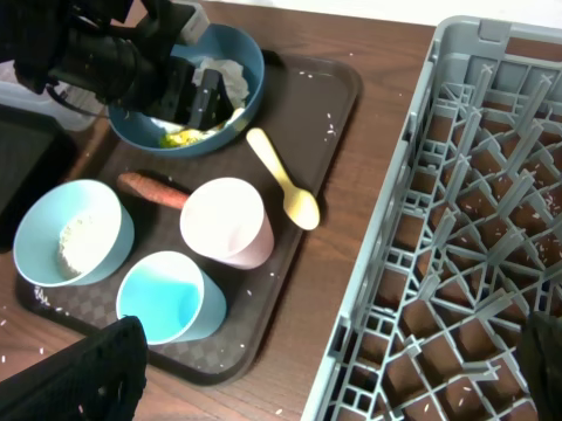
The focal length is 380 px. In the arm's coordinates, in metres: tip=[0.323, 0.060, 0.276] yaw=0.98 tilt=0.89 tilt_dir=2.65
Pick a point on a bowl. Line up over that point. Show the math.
Bowl: pixel (83, 198)
Going straight down, the gripper lands at: (366, 382)
Gap right in the picture ≈ -0.309 m
Gap up in the picture ≈ 0.189 m
Picture right, in the arm's axes = (cos(yaw), sin(yaw)) = (cos(0.98), sin(0.98)) = (0.557, 0.830)
Picture up, in the arm's axes = (-sin(yaw), cos(yaw)) = (-0.830, 0.557)
Move = gap right × picture right + gap up × picture up = -0.309 × (0.557, 0.830) + 0.189 × (-0.830, 0.557) = (-0.329, -0.151) m
Goal = tip + move = (0.323, 0.060) + (-0.329, -0.151) = (-0.006, -0.091) m
Length of the move = √((-0.329)² + (-0.151)²) = 0.362 m
Lined up before moving (within 0.02 m)? 0.362 ≥ 0.02, so no
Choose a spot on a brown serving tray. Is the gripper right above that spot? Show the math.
Brown serving tray: pixel (303, 98)
Going straight down, the gripper lands at: (366, 382)
Gap right in the picture ≈ -0.065 m
Gap up in the picture ≈ 0.334 m
Picture right, in the arm's axes = (cos(yaw), sin(yaw)) = (cos(0.98), sin(0.98)) = (0.557, 0.830)
Picture up, in the arm's axes = (-sin(yaw), cos(yaw)) = (-0.830, 0.557)
Move = gap right × picture right + gap up × picture up = -0.065 × (0.557, 0.830) + 0.334 × (-0.830, 0.557) = (-0.313, 0.132) m
Goal = tip + move = (0.323, 0.060) + (-0.313, 0.132) = (0.010, 0.192) m
Length of the move = √((-0.313)² + 0.132²) = 0.340 m
Lined up (within 0.02 m)? 0.340 ≥ 0.02, so no
